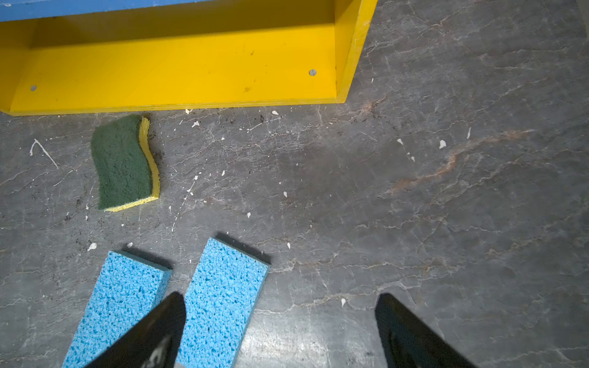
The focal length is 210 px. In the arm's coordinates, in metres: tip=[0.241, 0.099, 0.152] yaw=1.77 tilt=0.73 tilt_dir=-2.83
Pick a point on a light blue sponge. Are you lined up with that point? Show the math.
Light blue sponge: at (223, 293)
Where the gripper would land, going straight down: (298, 267)
Gap right in the picture ~ -0.081 m
Gap up in the picture ~ -0.026 m
Picture right, in the arm's axes = (cos(yaw), sin(yaw)) = (cos(1.77), sin(1.77)) = (-0.198, 0.980)
Picture up, in the arm's axes = (-sin(yaw), cos(yaw)) = (-0.980, -0.198)
Move = gap right * picture right + gap up * picture up = -0.081 * (-0.198, 0.980) + (-0.026) * (-0.980, -0.198) = (0.042, -0.074) m
Target = tip + move = (0.241, 0.099) + (0.042, -0.074) = (0.283, 0.025) m
Length of the move = sqrt(0.042**2 + (-0.074)**2) = 0.085 m
Lined up (within 0.02 m)? 0.085 >= 0.02, so no
